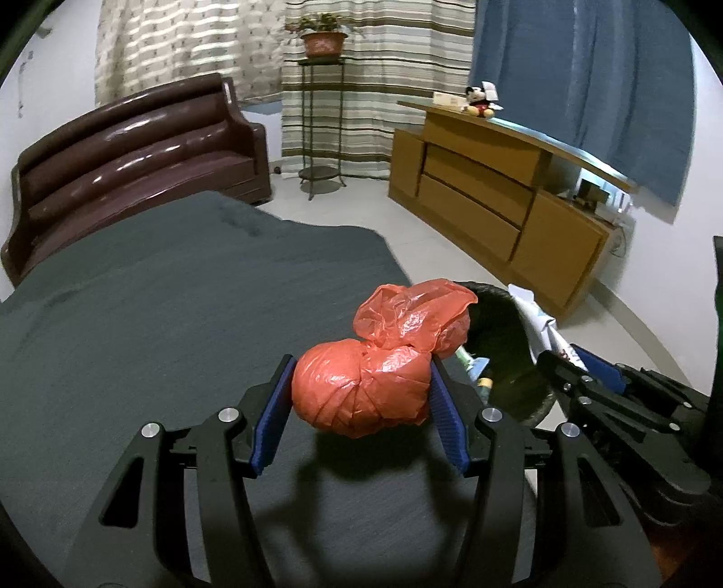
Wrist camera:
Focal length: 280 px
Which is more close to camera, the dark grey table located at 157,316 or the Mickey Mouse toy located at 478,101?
the dark grey table

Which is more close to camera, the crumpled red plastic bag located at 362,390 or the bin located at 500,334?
the crumpled red plastic bag

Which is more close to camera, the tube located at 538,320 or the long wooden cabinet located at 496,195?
the tube

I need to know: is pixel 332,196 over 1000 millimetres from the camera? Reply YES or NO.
YES

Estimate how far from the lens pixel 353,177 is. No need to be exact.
about 207 centimetres

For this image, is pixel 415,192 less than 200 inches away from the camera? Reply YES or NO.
YES

